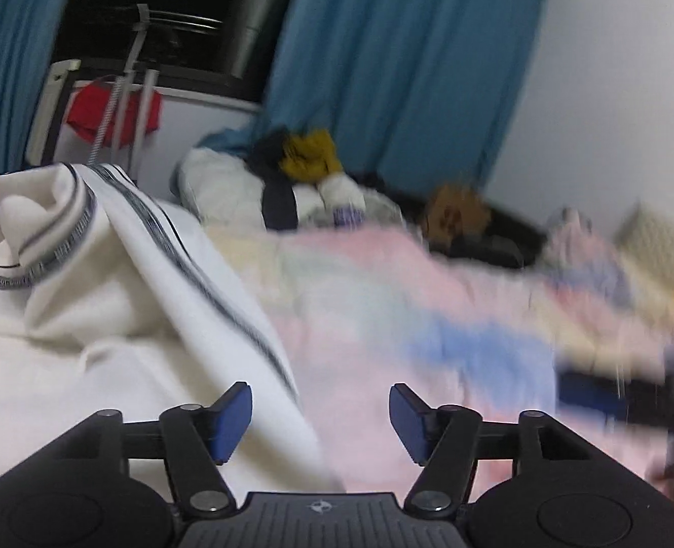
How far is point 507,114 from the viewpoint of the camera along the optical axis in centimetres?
197.1

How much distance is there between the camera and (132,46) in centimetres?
103.2

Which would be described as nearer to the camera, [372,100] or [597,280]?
[597,280]

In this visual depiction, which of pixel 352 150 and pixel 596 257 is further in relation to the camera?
pixel 352 150

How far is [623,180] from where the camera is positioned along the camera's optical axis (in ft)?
4.808

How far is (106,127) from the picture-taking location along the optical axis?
45.70 inches

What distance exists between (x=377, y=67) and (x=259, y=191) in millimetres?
937

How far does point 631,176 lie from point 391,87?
130.8 cm

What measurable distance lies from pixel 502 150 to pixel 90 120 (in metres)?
2.180

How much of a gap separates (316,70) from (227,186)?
0.749 metres

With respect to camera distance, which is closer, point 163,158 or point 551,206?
point 163,158

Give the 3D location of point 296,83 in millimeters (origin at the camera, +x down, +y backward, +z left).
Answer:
(-833, -1490, 167)

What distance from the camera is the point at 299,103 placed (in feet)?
5.070

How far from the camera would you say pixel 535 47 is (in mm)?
1836

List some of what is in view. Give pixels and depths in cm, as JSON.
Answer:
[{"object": "pastel pink-and-blue bedspread", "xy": [418, 312], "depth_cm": 60.6}]

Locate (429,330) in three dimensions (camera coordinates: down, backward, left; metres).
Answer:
(0.088, -0.572, -0.146)

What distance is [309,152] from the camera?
1388mm

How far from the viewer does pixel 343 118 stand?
5.449 ft
